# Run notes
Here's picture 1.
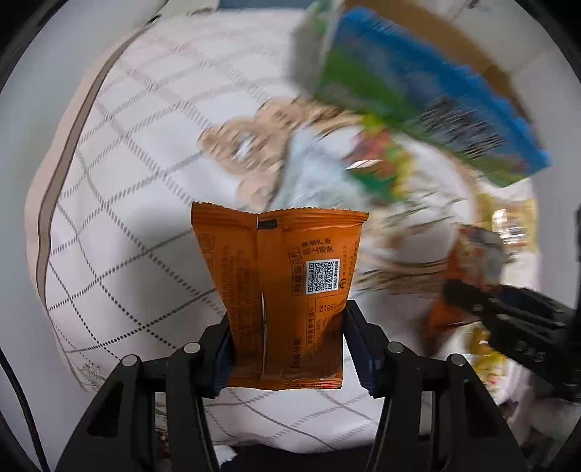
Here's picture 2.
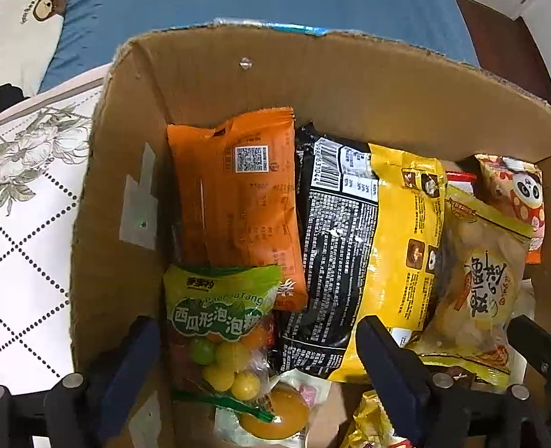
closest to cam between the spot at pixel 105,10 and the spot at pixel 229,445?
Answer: The spot at pixel 229,445
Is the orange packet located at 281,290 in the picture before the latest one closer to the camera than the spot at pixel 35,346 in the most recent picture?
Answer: Yes
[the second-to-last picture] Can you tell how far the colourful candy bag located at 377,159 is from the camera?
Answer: 0.196 m
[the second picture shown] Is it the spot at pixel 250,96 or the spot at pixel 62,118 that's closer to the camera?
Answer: The spot at pixel 250,96
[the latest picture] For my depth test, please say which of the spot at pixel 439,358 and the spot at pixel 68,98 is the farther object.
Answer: The spot at pixel 68,98
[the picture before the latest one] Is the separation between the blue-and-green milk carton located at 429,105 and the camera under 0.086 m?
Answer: No
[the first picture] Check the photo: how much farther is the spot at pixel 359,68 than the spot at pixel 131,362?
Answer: 0.068 m
